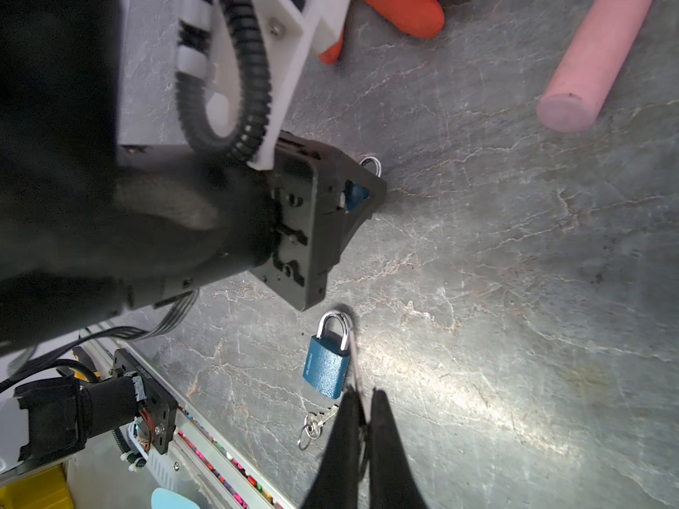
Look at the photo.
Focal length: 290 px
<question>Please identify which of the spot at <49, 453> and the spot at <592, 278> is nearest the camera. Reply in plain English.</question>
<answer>Pretty sure it's the spot at <592, 278>.</answer>
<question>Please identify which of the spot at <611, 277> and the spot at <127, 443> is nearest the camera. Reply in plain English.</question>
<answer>Pretty sure it's the spot at <611, 277>.</answer>
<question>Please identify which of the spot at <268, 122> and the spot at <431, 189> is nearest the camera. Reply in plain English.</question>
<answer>Pretty sure it's the spot at <268, 122>.</answer>
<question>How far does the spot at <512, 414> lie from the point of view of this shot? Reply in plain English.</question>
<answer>Looks like 164 millimetres.</answer>
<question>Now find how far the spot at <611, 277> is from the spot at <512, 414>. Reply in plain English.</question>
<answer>The distance is about 90 millimetres.</answer>
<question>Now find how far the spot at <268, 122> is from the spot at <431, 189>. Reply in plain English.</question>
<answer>approx 129 millimetres</answer>
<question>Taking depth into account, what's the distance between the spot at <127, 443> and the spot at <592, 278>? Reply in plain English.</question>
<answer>It's about 646 millimetres.</answer>
